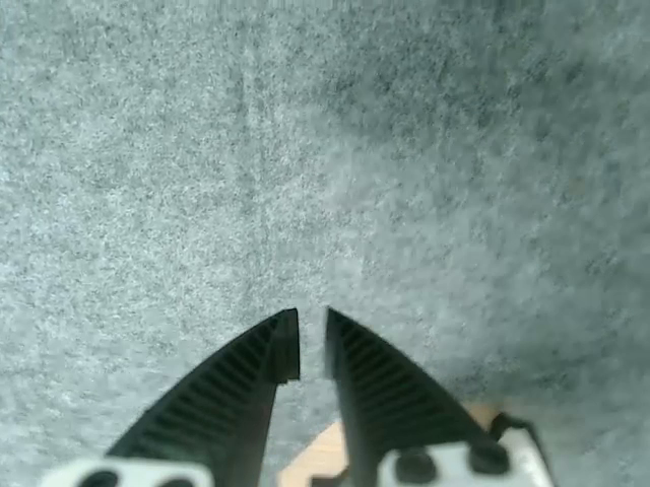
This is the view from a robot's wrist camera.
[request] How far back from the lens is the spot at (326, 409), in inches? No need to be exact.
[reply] 9 in
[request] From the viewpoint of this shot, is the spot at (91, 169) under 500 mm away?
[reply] yes
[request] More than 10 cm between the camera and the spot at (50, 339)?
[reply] yes
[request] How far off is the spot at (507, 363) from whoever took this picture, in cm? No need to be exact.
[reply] 22 cm
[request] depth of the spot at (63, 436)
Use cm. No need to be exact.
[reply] 25 cm
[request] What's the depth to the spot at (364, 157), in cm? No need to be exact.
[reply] 19 cm
